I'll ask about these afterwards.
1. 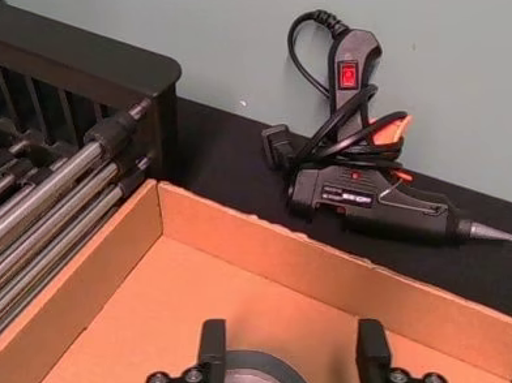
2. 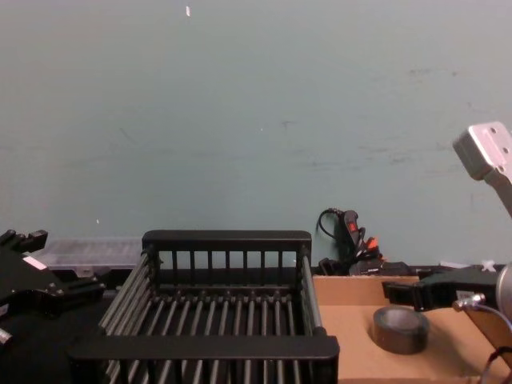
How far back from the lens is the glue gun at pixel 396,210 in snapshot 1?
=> approx. 27.4 centimetres
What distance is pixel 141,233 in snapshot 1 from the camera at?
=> approx. 26.2 centimetres
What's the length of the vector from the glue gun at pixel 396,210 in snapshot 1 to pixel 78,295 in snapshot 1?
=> approx. 16.4 centimetres
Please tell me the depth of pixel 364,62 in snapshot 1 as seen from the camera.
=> approx. 27.1 centimetres
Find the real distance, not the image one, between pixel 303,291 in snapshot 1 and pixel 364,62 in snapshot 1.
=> approx. 12.5 centimetres
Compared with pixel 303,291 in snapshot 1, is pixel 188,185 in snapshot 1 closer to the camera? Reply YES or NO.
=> NO
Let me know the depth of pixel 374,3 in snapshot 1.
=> approx. 27.1 centimetres
